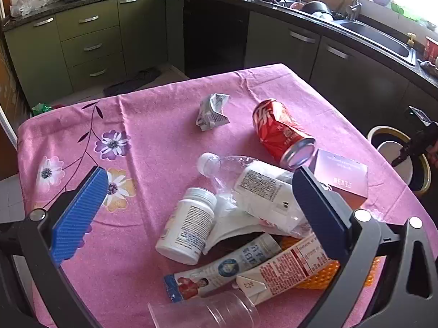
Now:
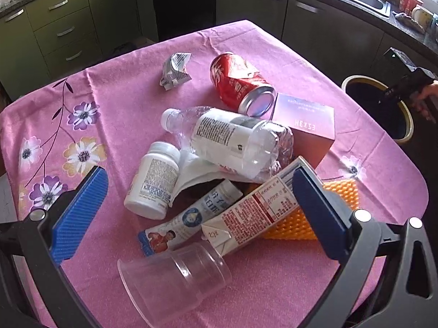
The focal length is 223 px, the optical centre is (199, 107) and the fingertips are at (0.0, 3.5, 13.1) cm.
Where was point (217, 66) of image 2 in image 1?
[262, 114]
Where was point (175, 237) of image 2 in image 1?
[207, 285]
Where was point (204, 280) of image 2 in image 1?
[233, 325]
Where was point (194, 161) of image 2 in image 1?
[233, 212]
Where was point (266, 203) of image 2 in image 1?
[303, 258]
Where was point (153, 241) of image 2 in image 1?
[182, 285]
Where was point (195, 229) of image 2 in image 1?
[230, 279]
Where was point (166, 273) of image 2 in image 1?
[200, 320]
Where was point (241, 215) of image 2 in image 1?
[278, 268]
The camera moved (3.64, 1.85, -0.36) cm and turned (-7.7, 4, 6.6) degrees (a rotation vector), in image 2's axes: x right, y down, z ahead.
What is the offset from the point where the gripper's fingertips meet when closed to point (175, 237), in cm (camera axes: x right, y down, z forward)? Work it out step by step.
Same point in image 1: (207, 285)
Lens distortion: too large to triangulate
Depth by eye ≈ 18.5 cm
Right of the camera ≈ -2.3 cm
Down from the camera ≈ 12.4 cm
Offset = (right, down, depth) − fingertips = (-2.3, 12.4, 18.5) − (0.0, 3.5, 13.1) = (-2.3, 8.9, 5.4) cm
Is that point where the fingertips would close? no
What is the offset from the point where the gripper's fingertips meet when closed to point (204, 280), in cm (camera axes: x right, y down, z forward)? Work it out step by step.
Same point in image 1: (233, 325)
Lens distortion: too large to triangulate
Depth by eye ≈ 13.9 cm
Right of the camera ≈ 0.4 cm
Down from the camera ≈ 13.9 cm
Offset = (right, down, depth) − fingertips = (0.4, 13.9, 13.9) − (0.0, 3.5, 13.1) = (0.4, 10.4, 0.8) cm
Is that point where the fingertips would close? no
